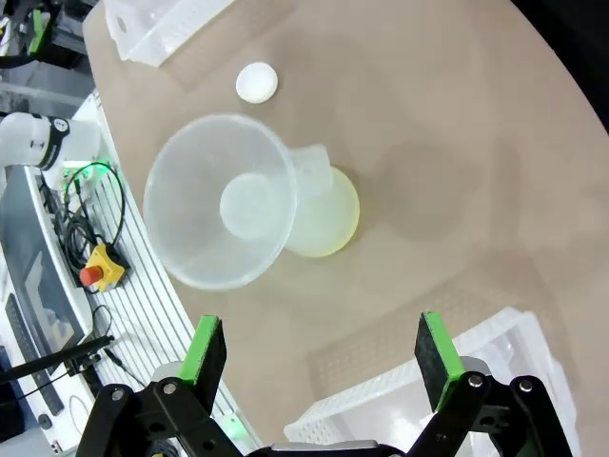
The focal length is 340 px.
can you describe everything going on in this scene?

a gripper with green-lined black fingers is over a tan tabletop that holds a translucent plastic container, a pale yellow round item partly tucked behind it, and a small white round object. white plastic baskets sit at the edges of the table. off to the left there's a white robot arm, some black cables and a yellow box with a red button.

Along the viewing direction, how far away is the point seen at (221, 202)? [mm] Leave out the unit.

245

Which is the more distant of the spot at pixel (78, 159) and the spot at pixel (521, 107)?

spot at pixel (78, 159)

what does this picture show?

it's a gripper's view of a tan table with a translucent plastic container, a few other pale items and white baskets, with robot equipment off to the side.

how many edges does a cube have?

twelve edges

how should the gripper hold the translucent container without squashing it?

gently, with a light grip

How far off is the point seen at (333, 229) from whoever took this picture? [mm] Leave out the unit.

377

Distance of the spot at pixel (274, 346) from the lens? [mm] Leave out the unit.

424

